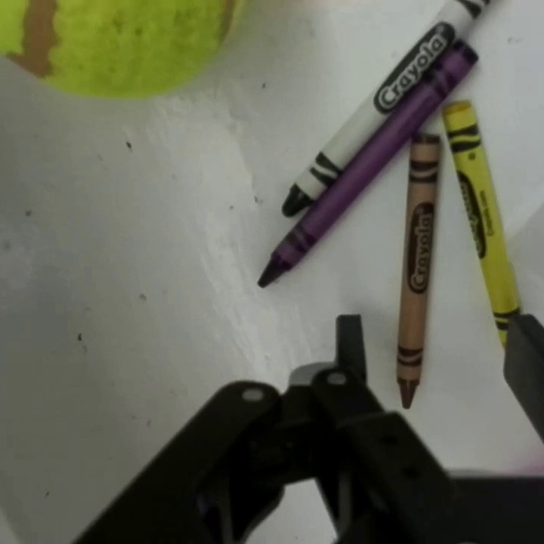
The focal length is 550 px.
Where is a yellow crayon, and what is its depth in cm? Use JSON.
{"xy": [486, 233], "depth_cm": 16.5}
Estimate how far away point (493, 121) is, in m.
0.161
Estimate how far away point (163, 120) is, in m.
0.158
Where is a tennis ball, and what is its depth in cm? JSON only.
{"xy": [115, 45], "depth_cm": 10.5}
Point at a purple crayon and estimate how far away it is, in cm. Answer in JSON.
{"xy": [371, 159], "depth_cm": 15.7}
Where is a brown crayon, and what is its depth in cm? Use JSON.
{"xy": [417, 250], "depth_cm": 16.7}
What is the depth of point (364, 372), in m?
0.136
